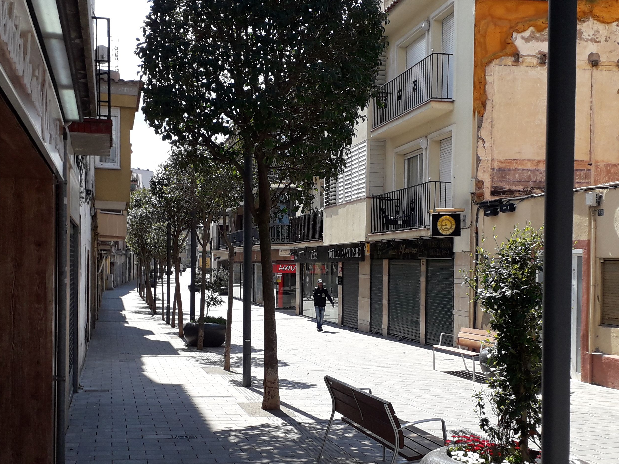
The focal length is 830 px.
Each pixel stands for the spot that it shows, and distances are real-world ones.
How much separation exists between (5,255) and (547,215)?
16.1ft

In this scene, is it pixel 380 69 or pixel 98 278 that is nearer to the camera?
pixel 380 69

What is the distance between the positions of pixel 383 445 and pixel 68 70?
13.8ft

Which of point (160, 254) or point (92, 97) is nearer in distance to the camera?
point (92, 97)

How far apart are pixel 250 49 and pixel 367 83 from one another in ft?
5.53

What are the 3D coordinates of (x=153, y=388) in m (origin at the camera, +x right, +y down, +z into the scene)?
(-2.52, 2.54, 13.31)

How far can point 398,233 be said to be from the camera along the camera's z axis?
22.9 metres

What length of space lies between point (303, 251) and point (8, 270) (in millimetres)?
27124

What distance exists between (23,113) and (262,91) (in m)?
6.06

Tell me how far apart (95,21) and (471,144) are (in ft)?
38.2

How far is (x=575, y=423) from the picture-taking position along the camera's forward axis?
10.2 m

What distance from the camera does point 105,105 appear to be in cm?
1588

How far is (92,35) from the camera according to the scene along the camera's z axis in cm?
770

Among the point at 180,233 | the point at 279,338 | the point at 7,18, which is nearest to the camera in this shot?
the point at 7,18

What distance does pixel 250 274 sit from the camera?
46.5 ft

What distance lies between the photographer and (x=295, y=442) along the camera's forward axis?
9.10 metres

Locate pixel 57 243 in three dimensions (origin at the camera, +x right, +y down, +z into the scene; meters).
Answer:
(-2.36, 0.11, 7.77)

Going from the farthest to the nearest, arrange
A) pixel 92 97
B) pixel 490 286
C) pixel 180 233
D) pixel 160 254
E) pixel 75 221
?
pixel 160 254, pixel 180 233, pixel 75 221, pixel 92 97, pixel 490 286

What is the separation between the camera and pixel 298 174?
1231cm

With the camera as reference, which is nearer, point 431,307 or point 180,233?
point 431,307

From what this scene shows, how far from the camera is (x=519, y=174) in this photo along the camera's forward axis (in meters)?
19.6

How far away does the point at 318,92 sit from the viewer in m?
10.7

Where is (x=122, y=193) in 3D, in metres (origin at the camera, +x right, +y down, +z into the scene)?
(-3.73, -0.77, 16.55)
